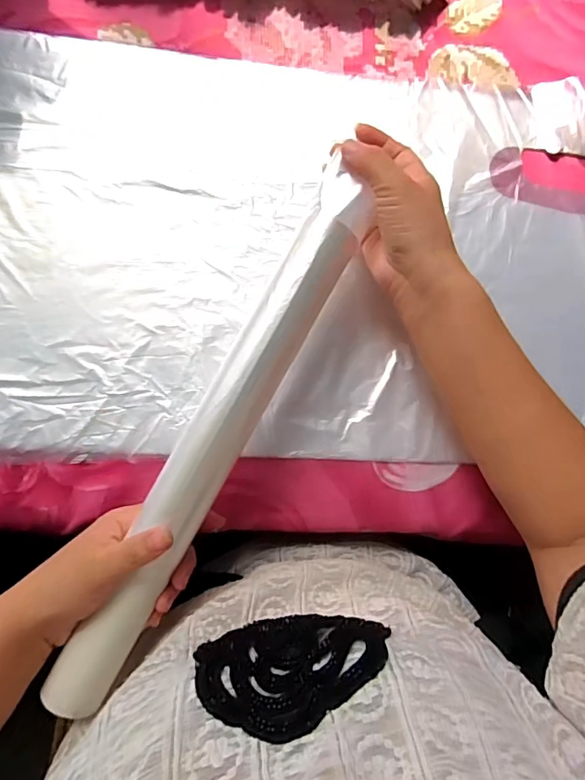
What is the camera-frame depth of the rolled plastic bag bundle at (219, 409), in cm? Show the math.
Edge pixels: (356, 179), (61, 718)
True size across the view ≈ 41.8 cm
Apparent size = √((356 − 61)² + (718 − 179)²) = 614 px
Focal length ≈ 480 px
Distance = focal length × true size / apparent size = 480 × 41.8 / 614 = 32.7 cm
